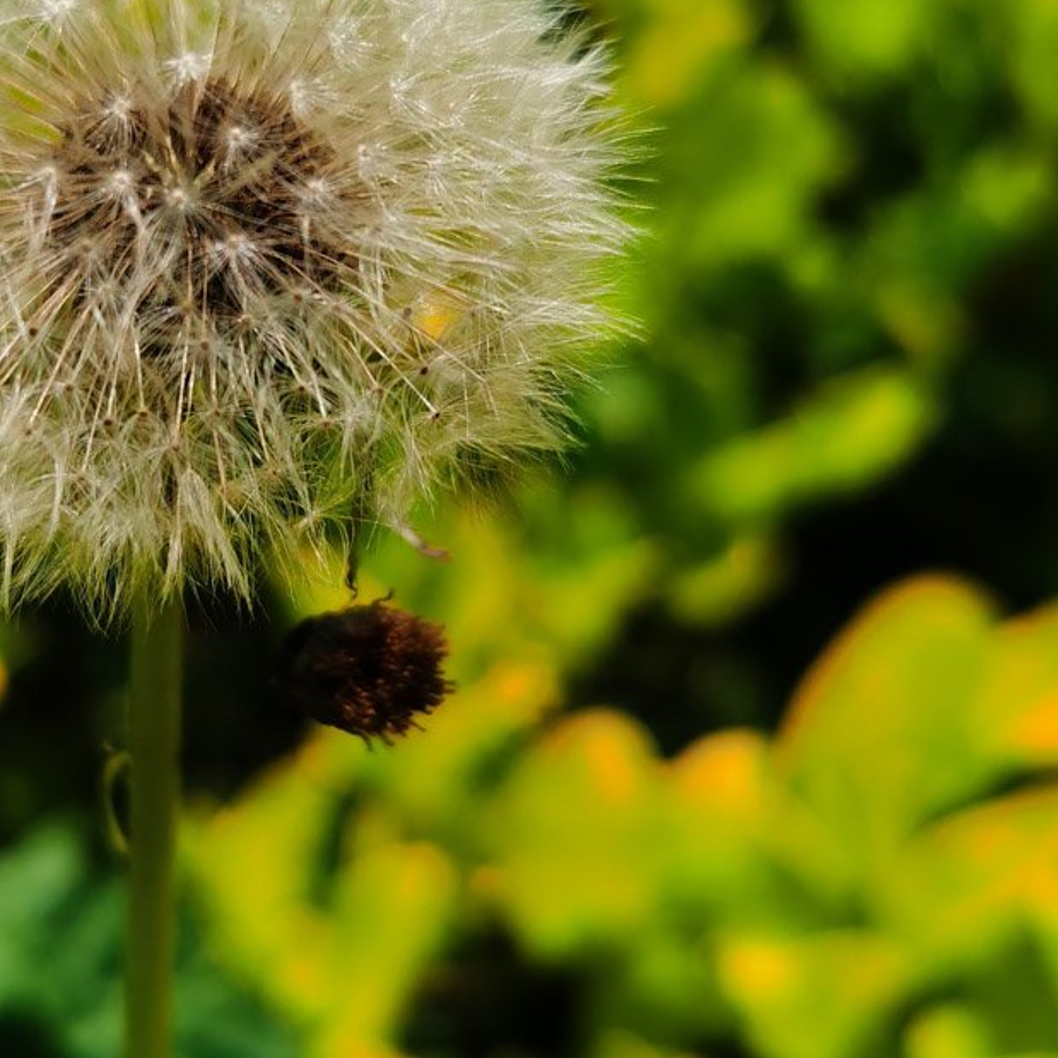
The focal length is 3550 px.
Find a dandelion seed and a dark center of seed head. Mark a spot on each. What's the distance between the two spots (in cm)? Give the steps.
Dandelion seed: at (180, 207), depth ≈ 17.9 cm
Dark center of seed head: at (200, 193), depth ≈ 18.0 cm
Difference in the image plane ≈ 0.1 cm
Depth difference = 18.0 - 17.9 = 0.1 cm
Total distance = sqrt(difference in the image plane^2 + depth difference^2) = sqrt(0.1^2 + 0.1^2) = 0.1 cm
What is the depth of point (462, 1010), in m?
0.297
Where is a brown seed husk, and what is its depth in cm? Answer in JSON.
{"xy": [368, 669], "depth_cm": 16.7}
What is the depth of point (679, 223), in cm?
32.7
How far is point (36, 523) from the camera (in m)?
0.172
